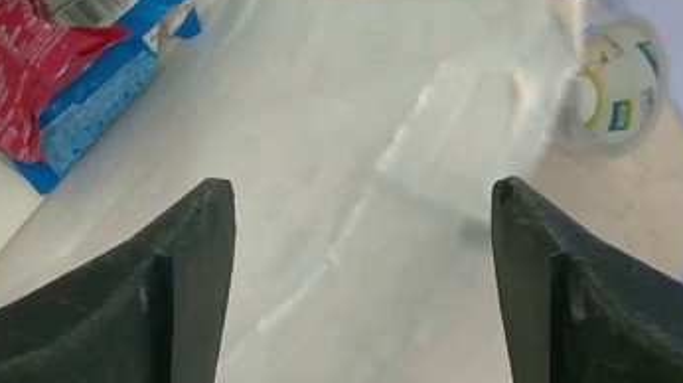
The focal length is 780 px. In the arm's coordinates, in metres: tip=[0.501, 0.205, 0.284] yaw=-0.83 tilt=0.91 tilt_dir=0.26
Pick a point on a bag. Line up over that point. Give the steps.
Bag: at (379, 68)
Where the gripper would land: (93, 92)
Offset right in the image ≈ 0.055 m
Offset up in the image ≈ 0.017 m
Image right, in the arm's axes = (cos(yaw), sin(yaw)) = (cos(-0.83), sin(-0.83)) = (0.675, -0.738)
Image up, in the arm's axes = (-sin(yaw), cos(yaw)) = (0.738, 0.675)
Move = offset right · image right + offset up · image up = 0.055 · (0.675, -0.738) + 0.017 · (0.738, 0.675) = (0.050, -0.029) m
Target = tip + move = (0.501, 0.205) + (0.050, -0.029) = (0.551, 0.176) m
Length of the move = √(0.050² + (-0.029)²) = 0.058 m
Lined up before moving (within 0.02 m)? 0.058 ≥ 0.02, so no
